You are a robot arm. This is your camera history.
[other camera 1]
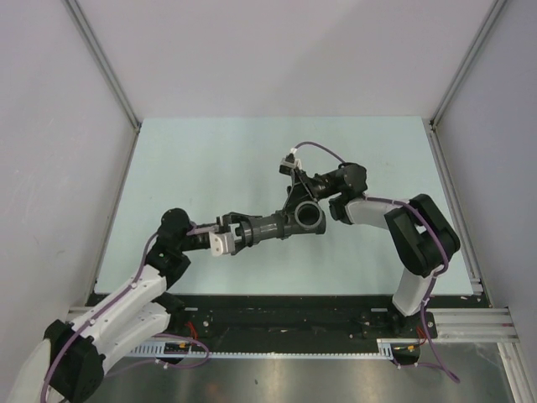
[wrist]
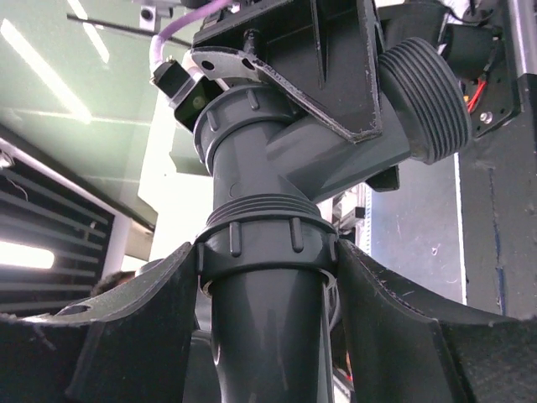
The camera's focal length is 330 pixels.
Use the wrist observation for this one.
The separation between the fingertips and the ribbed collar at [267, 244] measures 0.8 in.
